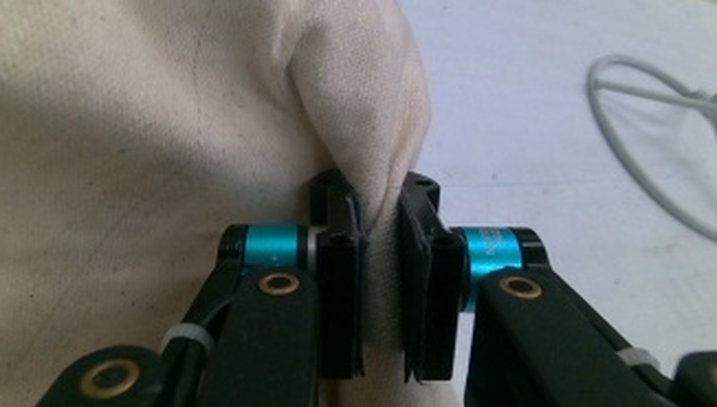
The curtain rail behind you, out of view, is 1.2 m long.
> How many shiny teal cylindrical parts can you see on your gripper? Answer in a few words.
Two
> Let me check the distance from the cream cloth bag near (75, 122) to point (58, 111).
0.4 centimeters
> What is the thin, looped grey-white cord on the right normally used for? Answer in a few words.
Carrying power or data
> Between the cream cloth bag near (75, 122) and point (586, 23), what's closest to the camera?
the cream cloth bag near (75, 122)
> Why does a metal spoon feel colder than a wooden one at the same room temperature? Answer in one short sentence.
Metal conducts heat away from your hand faster than wood does.
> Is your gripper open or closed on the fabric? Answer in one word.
Closed
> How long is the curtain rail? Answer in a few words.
1.2 m
